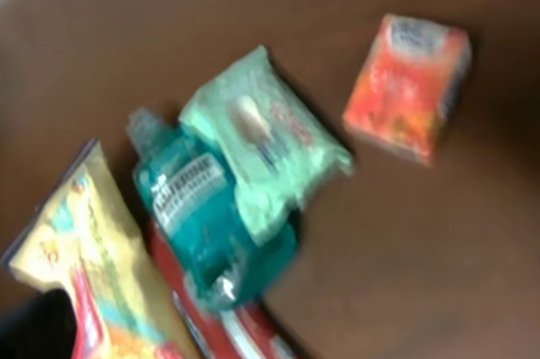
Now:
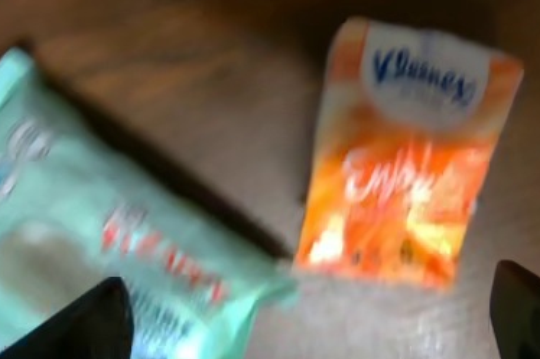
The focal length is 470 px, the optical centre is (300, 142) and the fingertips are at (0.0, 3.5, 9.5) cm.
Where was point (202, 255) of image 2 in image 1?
[306, 124]
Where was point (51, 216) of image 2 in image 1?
[253, 97]
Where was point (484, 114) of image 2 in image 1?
[443, 54]
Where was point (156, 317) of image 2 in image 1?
[278, 143]
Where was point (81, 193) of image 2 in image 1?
[267, 91]
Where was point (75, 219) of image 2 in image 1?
[262, 100]
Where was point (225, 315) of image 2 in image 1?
[309, 150]
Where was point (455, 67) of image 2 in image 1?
[430, 32]
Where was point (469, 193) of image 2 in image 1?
[435, 95]
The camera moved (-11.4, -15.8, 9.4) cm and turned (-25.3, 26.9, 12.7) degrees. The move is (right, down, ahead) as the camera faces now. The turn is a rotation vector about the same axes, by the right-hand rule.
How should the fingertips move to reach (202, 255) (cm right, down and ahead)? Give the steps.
In image 1: (306, 124)
Lens distortion: small
Without the rotation = (306, 124) rotated by (25.3, -26.9, -12.7) degrees = (17, -94)
Shift in y = -94 − 255 = -349 px
Pixels from centre = -94 − 142 = -236 px
Depth = (focal length × move down − pixels from centre × move ahead) ÷ shift = (470 × (-15.8) − (-236) × 9.4) ÷ (-349) = (-7426 − (-2218.4)) ÷ (-349) = -5207.6 ÷ (-349) = 14.9 cm
Right of the camera = (x − centre x) × depth ÷ focal length = (202 − 300) × 14.9 ÷ 470 = -3.1 cm
Down from the camera = (y − centre y) × depth ÷ focal length = (255 − 142) × 14.9 ÷ 470 = 3.6 cm
Offset = (right, down, depth) − fingertips = (-3.1, 3.6, 14.9) − (0.0, 3.5, 9.5) = (-3.1, 0.1, 5.4) cm
Between the fingers? no
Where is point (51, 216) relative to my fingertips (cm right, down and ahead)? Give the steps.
In image 1: (253, 97)
Lens distortion: small
Without the rotation = (253, 97) rotated by (25.3, -26.9, -12.7) degrees = (-79, -128)
Shift in y = -128 − 216 = -344 px
Pixels from centre = -128 − 142 = -270 px
Depth = (focal length × move down − pixels from centre × move ahead) ÷ shift = (470 × (-15.8) − (-270) × 9.4) ÷ (-344) = (-7426 − (-2538)) ÷ (-344) = -4888 ÷ (-344) = 14.2 cm
Right of the camera = (x − centre x) × depth ÷ focal length = (51 − 300) × 14.2 ÷ 470 = -7.5 cm
Down from the camera = (y − centre y) × depth ÷ focal length = (216 − 142) × 14.2 ÷ 470 = 2.2 cm
Offset = (right, down, depth) − fingertips = (-7.5, 2.2, 14.2) − (0.0, 3.5, 9.5) = (-7.5, -1.3, 4.7) cm
Between the fingers? no
